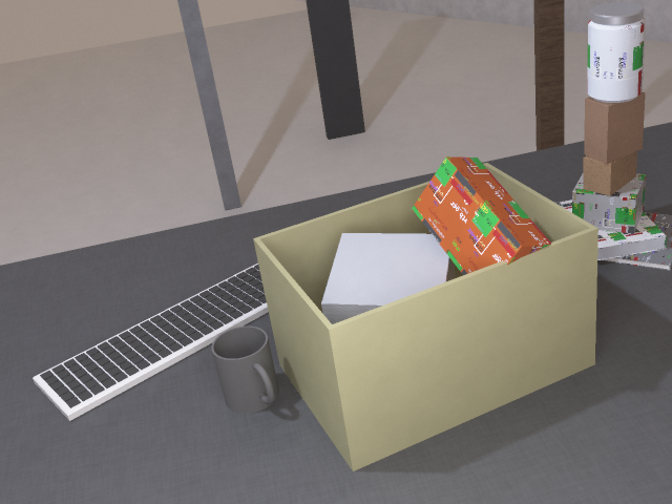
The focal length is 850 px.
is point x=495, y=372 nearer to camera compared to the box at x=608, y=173 Yes
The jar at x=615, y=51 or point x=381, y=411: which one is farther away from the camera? jar at x=615, y=51
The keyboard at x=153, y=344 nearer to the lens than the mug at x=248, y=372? No
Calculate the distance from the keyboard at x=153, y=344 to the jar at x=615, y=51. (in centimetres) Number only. 84.2
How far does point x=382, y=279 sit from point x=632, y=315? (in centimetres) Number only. 43.0
